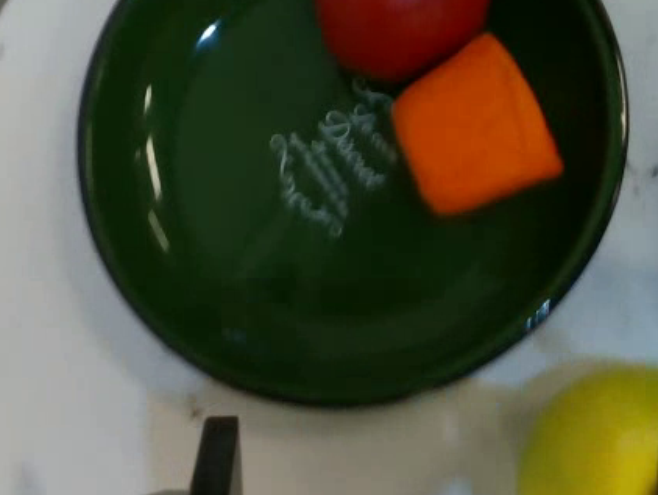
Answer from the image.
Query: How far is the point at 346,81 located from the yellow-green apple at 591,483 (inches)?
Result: 7.9 inches
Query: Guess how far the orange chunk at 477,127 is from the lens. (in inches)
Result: 13.9 inches
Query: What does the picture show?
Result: A shiny round dish with white decorative lettering holds a red rounded object and an orange chunk, with a yellow-green object nearby on a pale surface.
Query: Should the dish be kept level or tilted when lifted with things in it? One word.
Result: Level
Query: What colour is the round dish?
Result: Dark green
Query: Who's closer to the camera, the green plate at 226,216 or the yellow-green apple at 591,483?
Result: the yellow-green apple
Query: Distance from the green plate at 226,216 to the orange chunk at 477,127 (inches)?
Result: 4.9 inches
